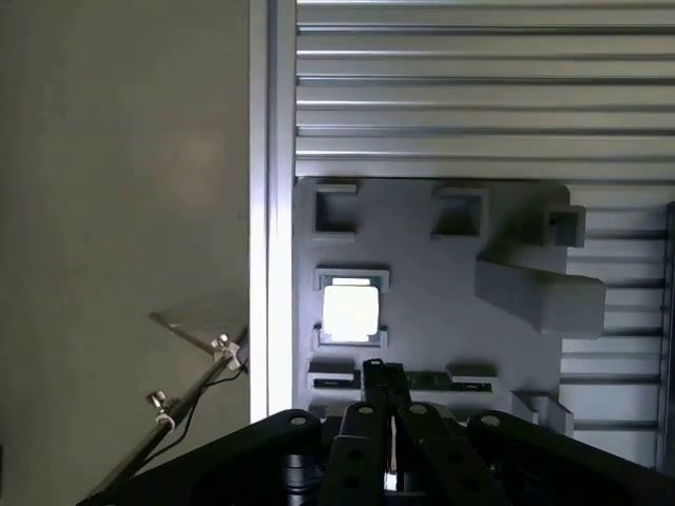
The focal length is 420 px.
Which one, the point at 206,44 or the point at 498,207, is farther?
the point at 206,44

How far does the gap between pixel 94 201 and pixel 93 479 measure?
2.579 feet

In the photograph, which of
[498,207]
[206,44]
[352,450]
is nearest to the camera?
[352,450]

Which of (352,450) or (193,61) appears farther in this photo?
(193,61)

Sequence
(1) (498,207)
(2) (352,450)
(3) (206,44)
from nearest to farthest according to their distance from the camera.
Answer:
(2) (352,450) < (1) (498,207) < (3) (206,44)

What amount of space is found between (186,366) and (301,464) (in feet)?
3.76

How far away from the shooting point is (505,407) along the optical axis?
328mm

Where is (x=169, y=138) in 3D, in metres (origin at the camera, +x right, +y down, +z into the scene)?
(-0.456, -0.324, 1.124)

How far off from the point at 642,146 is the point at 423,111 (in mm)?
175

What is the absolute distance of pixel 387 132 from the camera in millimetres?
325

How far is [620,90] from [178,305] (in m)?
1.08

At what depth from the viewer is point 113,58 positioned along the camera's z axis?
111.9 centimetres

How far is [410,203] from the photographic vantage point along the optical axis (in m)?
0.32

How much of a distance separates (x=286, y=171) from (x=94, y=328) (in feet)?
3.51

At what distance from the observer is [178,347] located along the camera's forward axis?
44.87 inches

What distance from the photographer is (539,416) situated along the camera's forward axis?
0.31 meters

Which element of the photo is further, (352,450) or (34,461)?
(34,461)

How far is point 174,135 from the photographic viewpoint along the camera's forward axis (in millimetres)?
1123

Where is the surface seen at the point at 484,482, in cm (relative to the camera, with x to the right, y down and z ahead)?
(2.7, 4.1, 7.5)

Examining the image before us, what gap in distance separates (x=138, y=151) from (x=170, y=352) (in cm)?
55.9

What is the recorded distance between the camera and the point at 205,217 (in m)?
1.13

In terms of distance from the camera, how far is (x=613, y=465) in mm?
82

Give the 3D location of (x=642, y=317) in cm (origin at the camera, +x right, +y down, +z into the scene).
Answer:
(24.7, 4.9, 33.2)
